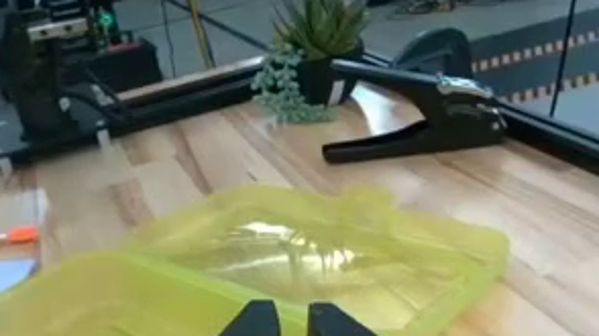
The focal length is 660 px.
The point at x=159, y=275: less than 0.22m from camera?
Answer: no
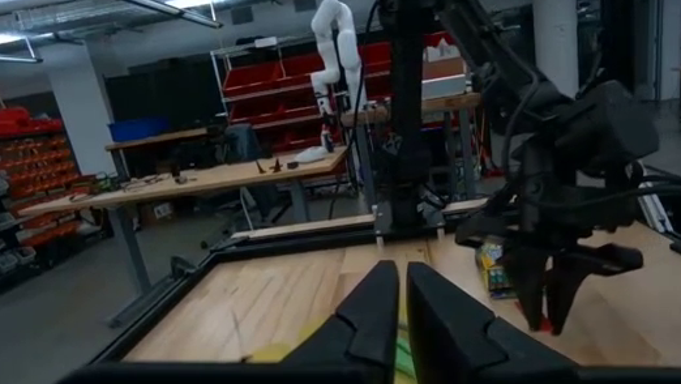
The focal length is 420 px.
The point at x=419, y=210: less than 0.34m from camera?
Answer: no
